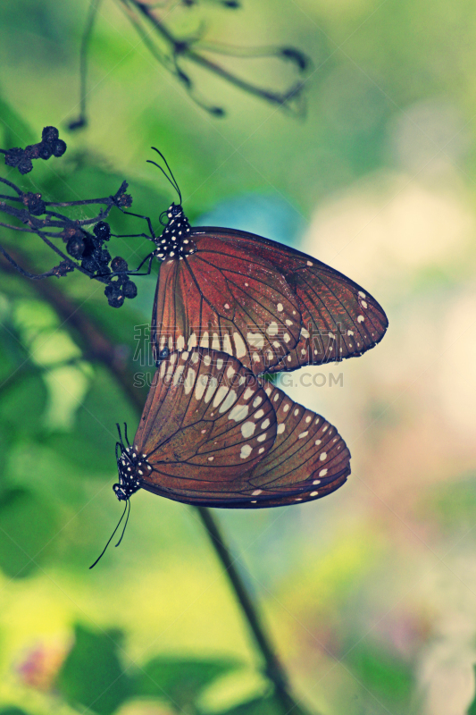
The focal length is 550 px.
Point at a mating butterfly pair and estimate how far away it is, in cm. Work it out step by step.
Pixel: (224, 366)
Endpoints: (221, 506), (260, 238)
Apparent span = √((260 - 221)² + (506 - 238)²) = 271 px
Actual span ≈ 6.3 cm
Depth = focal length × actual span / apparent span = 550 × 6.3 / 271 = 12.8 cm
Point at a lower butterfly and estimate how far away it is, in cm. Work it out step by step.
Pixel: (226, 441)
Endpoints: (119, 428), (349, 455)
Apparent span = √((349 - 119)² + (455 - 428)²) = 232 px
Actual span ≈ 5.2 cm
Depth = focal length × actual span / apparent span = 550 × 5.2 / 232 = 12.3 cm
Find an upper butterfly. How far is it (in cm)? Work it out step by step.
Pixel: (254, 299)
Endpoints: (160, 271), (381, 337)
Apparent span = √((381 - 160)² + (337 - 271)²) = 231 px
Actual span ≈ 5.5 cm
Depth = focal length × actual span / apparent span = 550 × 5.5 / 231 = 13.1 cm
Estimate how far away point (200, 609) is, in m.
0.14
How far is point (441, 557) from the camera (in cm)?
14.2
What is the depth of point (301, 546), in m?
0.14
